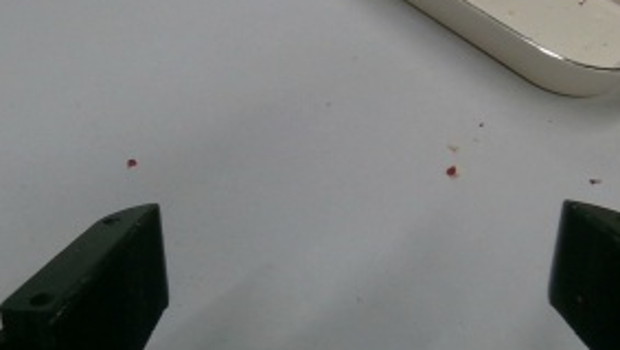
Q1. Give an estimate of the distance between point 588,187 and point 520,307. Measure in centimetres. Round it. Just the number.
A1. 5

Q2. If you stretched a string from point 77,300 straight to point 82,75, how long would it be in centimetres? Round it. Just the number.
A2. 13

Q3. how far between point 480,88 and point 417,263
Measure in centimetres. Round it. Just the number.
A3. 8

Q4. the depth at point 520,307 in centimetres? Round it. Just the number.
A4. 13

